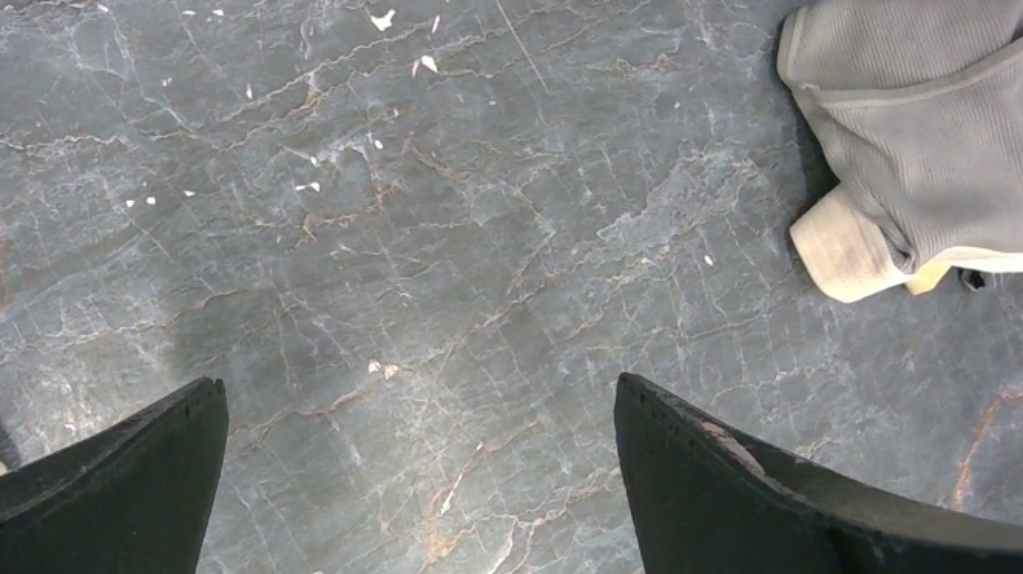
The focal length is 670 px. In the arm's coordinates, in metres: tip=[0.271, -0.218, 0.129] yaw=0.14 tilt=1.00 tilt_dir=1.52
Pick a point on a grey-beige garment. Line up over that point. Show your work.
Grey-beige garment: pixel (928, 74)
Going straight down, the gripper lands at: (334, 383)
Gap right in the picture ≈ 0.268 m
Gap up in the picture ≈ 0.141 m
Picture right, in the arm's axes = (cos(yaw), sin(yaw)) = (cos(0.14), sin(0.14)) = (0.990, 0.140)
Picture up, in the arm's axes = (-sin(yaw), cos(yaw)) = (-0.140, 0.990)
Move = gap right × picture right + gap up × picture up = 0.268 × (0.990, 0.140) + 0.141 × (-0.140, 0.990) = (0.246, 0.177) m
Goal = tip + move = (0.271, -0.218) + (0.246, 0.177) = (0.517, -0.041) m
Length of the move = √(0.246² + 0.177²) = 0.303 m
Lined up already (within 0.02 m)? 0.303 ≥ 0.02, so no
